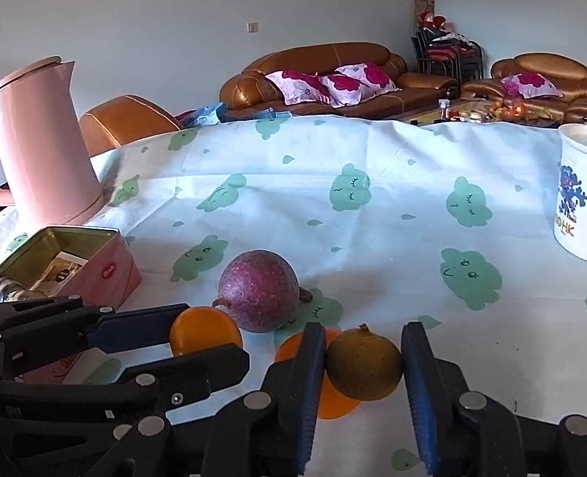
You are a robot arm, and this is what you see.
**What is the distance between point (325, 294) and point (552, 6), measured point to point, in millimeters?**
4280 mm

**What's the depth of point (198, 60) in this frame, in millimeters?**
2460 mm

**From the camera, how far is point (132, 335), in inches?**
6.1 in

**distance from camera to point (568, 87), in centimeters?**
235.9 cm

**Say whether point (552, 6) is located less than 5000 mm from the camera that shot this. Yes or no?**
yes

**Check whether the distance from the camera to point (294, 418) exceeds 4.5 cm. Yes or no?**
yes

